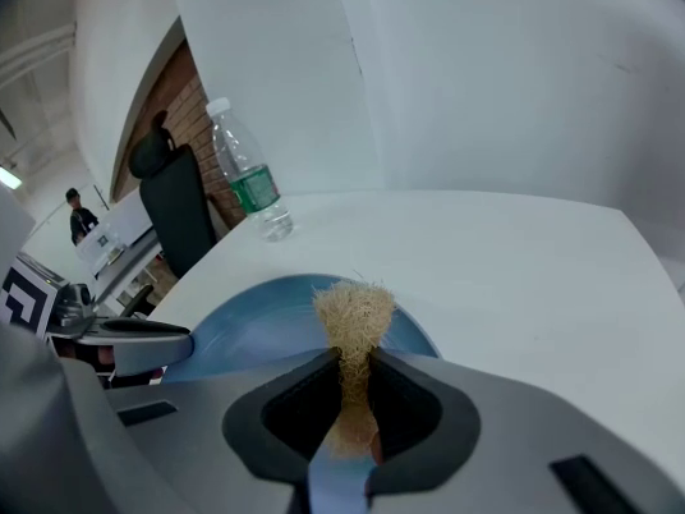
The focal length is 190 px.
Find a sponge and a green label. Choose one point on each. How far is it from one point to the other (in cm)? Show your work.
Sponge: pixel (354, 312), depth ≈ 10.0 cm
Green label: pixel (254, 189), depth ≈ 25.0 cm
Gap in the image plane ≈ 18.7 cm
Depth gap = 25.0 - 10.0 = 15.0 cm
Straight-line distance = sqrt(gap in the image plane^2 + depth gap^2) = sqrt(18.7^2 + 15.0^2) = 24.0 cm
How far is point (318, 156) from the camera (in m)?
0.367
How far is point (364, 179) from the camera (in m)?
0.365
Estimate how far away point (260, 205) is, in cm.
26.5
